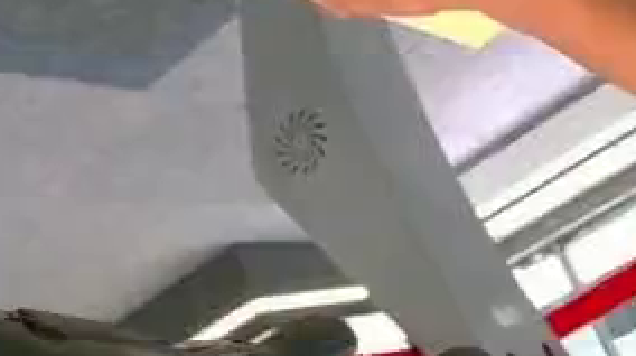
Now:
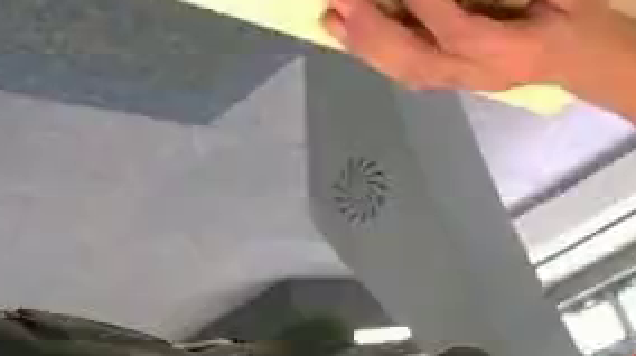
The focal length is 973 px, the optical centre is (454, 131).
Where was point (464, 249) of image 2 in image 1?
[407, 196]
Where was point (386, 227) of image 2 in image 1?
[328, 179]
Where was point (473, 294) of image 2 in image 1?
[417, 239]
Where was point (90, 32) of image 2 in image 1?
out of view
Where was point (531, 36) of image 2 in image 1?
out of view
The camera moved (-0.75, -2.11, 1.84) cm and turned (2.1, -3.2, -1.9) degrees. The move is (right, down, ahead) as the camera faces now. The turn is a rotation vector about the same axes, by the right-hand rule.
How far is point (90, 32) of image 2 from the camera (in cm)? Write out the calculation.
Same point in image 1: out of view, so can't triangulate
Depth ≈ 172.0 cm
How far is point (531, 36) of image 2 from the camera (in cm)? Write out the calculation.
Same point in image 1: out of view, so can't triangulate
Depth ≈ 45.9 cm
